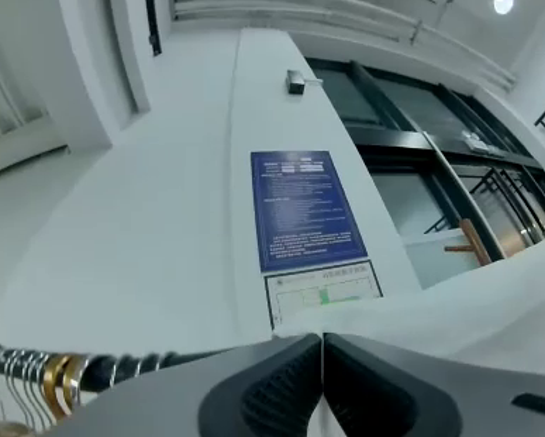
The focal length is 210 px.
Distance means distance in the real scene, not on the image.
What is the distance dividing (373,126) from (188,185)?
1856mm

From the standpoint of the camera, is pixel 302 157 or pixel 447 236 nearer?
pixel 302 157

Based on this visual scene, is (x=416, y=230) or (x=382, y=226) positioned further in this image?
(x=416, y=230)

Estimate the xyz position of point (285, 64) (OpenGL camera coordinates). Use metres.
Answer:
(0.048, 1.115, -1.375)

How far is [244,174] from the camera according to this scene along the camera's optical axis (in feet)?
2.382

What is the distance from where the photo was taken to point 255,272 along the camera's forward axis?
0.536 m

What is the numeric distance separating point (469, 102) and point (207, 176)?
15.854 feet

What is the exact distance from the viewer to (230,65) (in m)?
1.324

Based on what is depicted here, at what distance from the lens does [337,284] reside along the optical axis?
515 mm

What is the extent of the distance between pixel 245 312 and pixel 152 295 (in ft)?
0.799

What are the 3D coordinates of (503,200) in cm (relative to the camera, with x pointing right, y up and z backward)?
(206.6, 20.0, -124.4)

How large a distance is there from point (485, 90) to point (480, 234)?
376.3 cm

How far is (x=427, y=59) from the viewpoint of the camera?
2.372 metres

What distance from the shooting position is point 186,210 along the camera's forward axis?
2.123 feet

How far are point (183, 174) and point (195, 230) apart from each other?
0.241 meters

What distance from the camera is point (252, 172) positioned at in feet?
2.389

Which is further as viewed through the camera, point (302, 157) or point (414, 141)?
point (414, 141)

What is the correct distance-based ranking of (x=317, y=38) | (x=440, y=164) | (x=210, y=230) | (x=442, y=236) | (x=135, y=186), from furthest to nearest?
(x=317, y=38)
(x=440, y=164)
(x=442, y=236)
(x=135, y=186)
(x=210, y=230)

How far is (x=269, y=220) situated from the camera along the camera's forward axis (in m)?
0.620

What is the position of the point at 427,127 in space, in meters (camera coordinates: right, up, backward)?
(1.693, 1.074, -1.909)

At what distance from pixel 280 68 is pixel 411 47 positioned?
2826 millimetres

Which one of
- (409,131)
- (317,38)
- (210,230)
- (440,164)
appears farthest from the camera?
(317,38)

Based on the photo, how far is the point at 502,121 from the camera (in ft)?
7.123
